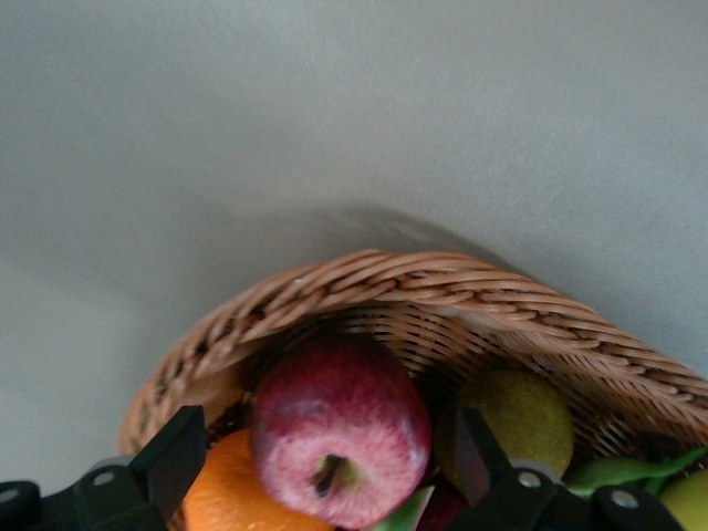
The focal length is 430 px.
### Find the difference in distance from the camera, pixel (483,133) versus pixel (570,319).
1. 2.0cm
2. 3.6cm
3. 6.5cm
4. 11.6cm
2

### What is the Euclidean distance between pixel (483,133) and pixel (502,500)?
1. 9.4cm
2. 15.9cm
2

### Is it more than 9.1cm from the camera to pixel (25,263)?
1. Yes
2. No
1

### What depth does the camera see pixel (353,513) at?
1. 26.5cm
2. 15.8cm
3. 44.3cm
2

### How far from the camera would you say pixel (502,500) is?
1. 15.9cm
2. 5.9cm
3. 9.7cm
3

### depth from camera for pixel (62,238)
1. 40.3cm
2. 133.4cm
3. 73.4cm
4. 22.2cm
4

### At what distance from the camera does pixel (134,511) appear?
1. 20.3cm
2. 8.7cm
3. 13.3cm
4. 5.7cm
2

